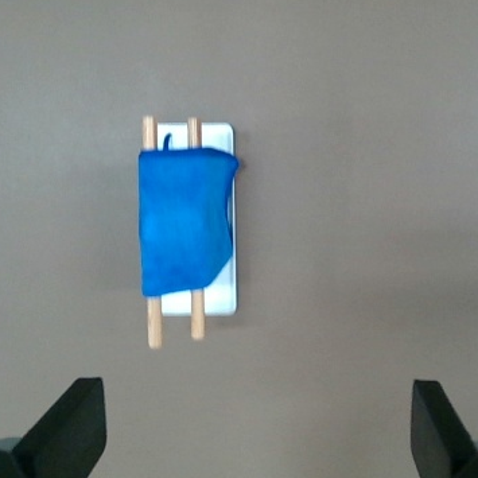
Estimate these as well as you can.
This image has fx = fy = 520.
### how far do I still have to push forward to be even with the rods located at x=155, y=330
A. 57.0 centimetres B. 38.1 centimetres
B

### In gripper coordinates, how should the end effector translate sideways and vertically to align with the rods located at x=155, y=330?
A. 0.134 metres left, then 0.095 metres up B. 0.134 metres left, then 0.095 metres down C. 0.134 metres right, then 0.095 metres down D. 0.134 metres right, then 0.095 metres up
B

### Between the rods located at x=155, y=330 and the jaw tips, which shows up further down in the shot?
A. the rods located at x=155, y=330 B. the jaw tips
B

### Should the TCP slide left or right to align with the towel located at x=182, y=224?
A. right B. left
B

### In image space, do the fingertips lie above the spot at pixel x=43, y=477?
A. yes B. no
A

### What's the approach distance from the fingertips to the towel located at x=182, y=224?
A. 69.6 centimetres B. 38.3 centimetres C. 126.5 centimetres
B

